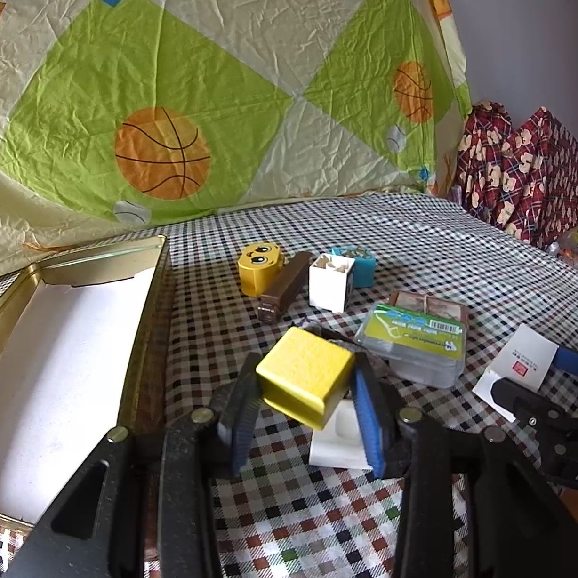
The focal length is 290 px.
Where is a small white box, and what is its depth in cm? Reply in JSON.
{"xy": [331, 275], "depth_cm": 22.9}
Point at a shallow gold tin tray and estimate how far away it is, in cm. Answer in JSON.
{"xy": [111, 262], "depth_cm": 27.1}
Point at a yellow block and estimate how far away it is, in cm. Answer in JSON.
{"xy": [304, 373], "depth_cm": 9.9}
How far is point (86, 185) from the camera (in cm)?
33.2
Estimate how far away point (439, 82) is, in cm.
54.6
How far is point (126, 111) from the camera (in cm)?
30.5
